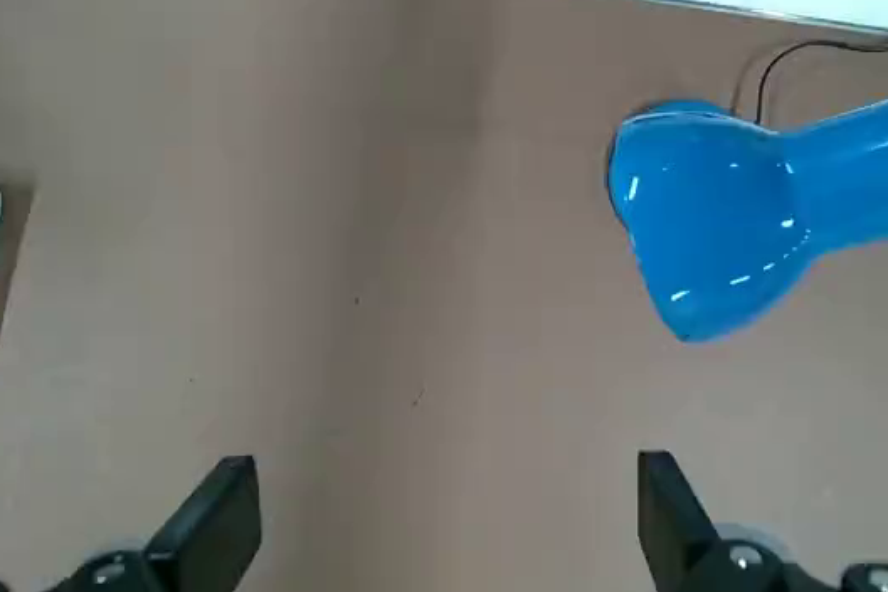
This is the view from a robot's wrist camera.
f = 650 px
Along the viewing direction, how far away is the blue lamp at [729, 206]? No need to be exact.
Answer: 26 centimeters
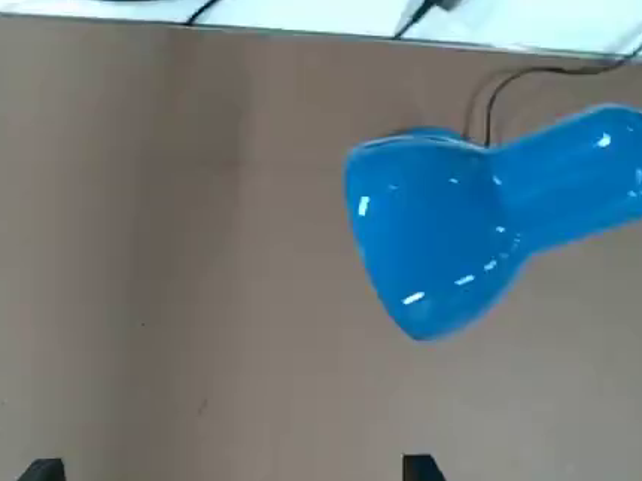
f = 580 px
Along the viewing direction, how far away is the blue lamp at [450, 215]? No need to be exact.
Answer: 26 centimeters
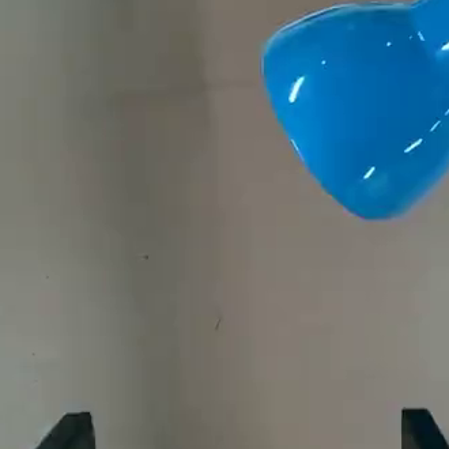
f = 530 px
Along the viewing direction, how far away is the blue lamp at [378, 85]? No need to be exact.
Answer: 22 centimeters
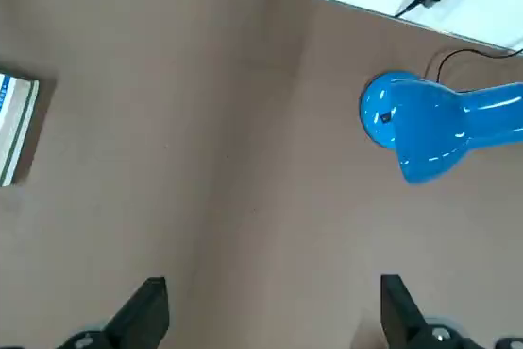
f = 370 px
Along the viewing direction, how far away is the blue desk lamp? No need to be exact.
Answer: 33 centimeters
